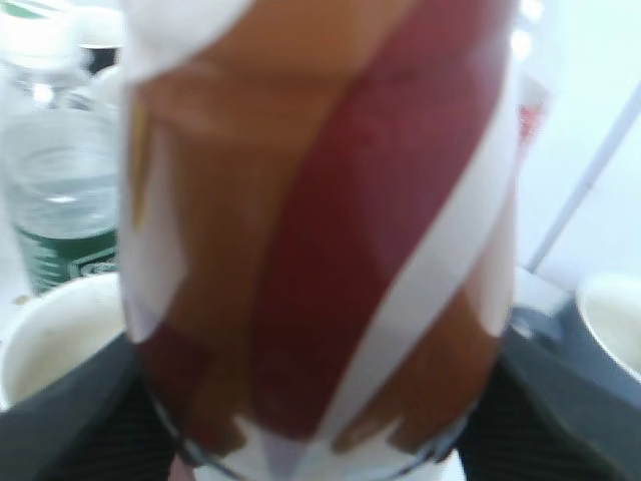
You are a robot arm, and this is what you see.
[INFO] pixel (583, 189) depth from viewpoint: 13.8 inches
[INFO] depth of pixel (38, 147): 8.5 inches
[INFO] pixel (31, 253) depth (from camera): 9.4 inches
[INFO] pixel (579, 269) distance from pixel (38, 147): 14.4 inches
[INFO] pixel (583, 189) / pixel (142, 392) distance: 13.6 inches
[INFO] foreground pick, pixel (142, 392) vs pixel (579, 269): pixel (142, 392)
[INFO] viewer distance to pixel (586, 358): 9.8 inches
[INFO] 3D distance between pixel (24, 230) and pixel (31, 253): 0.6 inches
